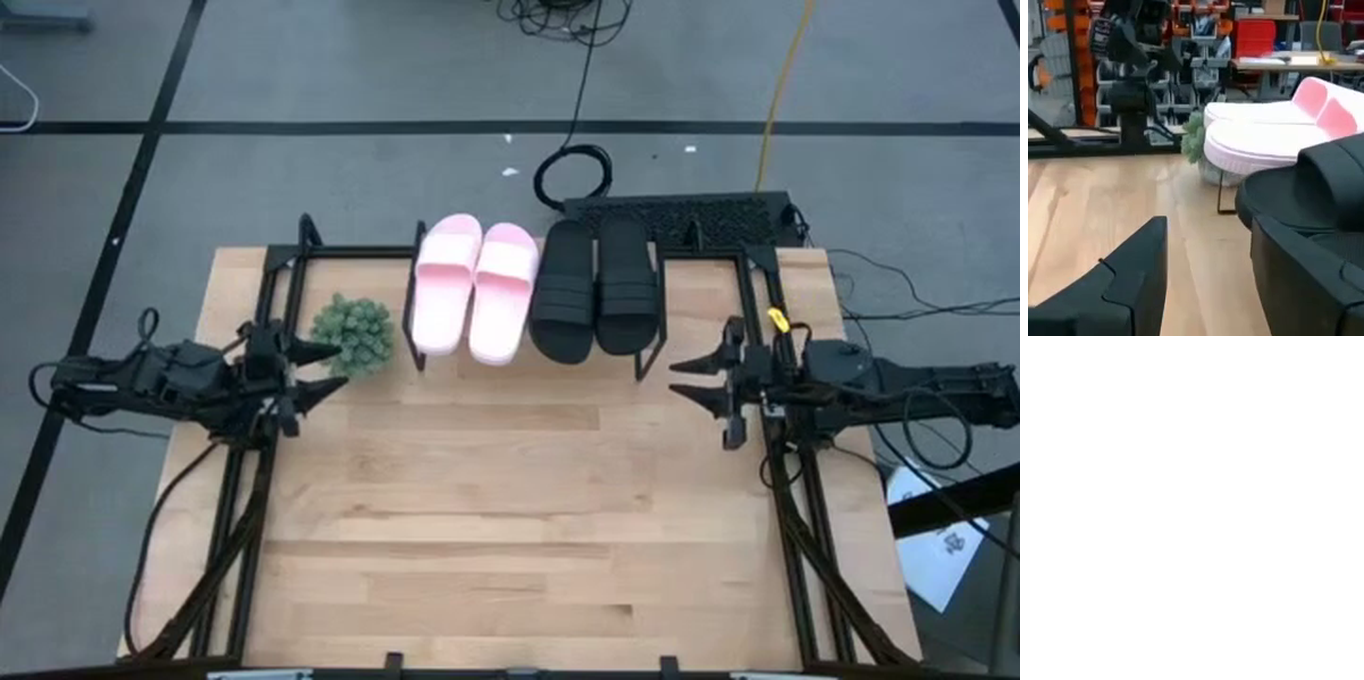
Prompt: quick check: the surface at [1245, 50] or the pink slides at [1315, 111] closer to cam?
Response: the pink slides at [1315, 111]

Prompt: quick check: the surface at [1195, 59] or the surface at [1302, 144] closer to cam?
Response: the surface at [1302, 144]

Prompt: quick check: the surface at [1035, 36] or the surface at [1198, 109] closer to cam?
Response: the surface at [1198, 109]

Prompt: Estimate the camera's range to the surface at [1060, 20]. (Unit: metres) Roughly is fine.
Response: 2.4 metres

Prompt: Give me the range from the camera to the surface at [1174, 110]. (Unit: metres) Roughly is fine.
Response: 2.3 metres

